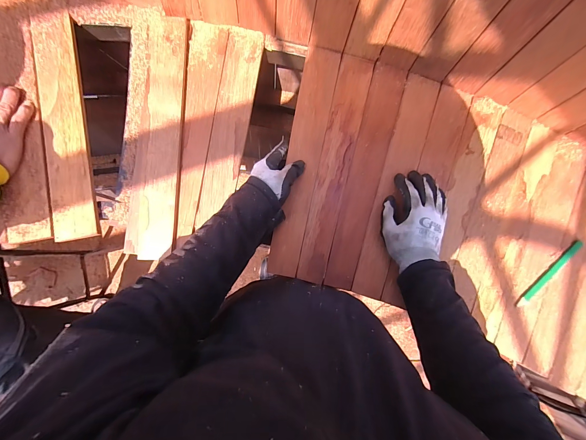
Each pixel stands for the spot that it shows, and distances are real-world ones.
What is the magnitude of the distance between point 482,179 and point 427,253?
0.680 feet

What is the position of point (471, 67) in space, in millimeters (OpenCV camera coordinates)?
(313, -268, 487)

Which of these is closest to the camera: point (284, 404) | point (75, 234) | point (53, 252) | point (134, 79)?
point (284, 404)

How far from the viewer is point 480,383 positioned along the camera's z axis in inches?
13.00

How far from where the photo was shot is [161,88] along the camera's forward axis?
1.564ft

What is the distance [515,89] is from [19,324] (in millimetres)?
994

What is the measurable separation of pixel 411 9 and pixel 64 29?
0.587 metres

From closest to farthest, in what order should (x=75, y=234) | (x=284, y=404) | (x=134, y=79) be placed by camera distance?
(x=284, y=404), (x=75, y=234), (x=134, y=79)

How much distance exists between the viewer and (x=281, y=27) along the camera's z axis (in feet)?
1.644

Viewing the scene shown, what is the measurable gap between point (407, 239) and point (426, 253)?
36mm

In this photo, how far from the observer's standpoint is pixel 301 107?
1.653ft

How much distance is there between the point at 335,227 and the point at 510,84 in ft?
1.323

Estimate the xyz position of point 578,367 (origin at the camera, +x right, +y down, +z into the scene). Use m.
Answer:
(0.486, 0.250, 0.472)

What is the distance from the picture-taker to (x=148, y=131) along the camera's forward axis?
46.4 cm

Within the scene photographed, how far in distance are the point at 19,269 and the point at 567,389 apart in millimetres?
1794

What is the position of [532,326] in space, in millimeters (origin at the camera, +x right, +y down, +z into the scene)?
(409, 182, 474)

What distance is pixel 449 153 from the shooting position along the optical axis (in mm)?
511

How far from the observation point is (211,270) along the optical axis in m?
0.354

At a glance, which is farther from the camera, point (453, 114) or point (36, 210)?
point (453, 114)

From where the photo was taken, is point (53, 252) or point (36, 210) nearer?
point (36, 210)

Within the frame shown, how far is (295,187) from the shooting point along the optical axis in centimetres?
48.2

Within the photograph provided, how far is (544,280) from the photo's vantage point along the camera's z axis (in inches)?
19.14

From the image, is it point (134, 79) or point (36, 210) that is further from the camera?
point (134, 79)
